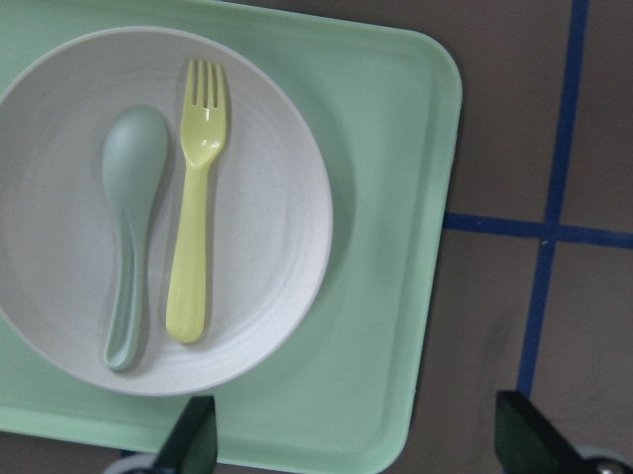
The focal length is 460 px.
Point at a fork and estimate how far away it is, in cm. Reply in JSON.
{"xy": [203, 122], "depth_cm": 24.2}
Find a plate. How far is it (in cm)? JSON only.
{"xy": [269, 231], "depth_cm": 25.2}
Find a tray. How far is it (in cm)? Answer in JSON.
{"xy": [326, 405], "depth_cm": 26.4}
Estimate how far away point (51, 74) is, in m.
0.226
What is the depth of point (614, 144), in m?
0.256
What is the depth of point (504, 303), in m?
0.261
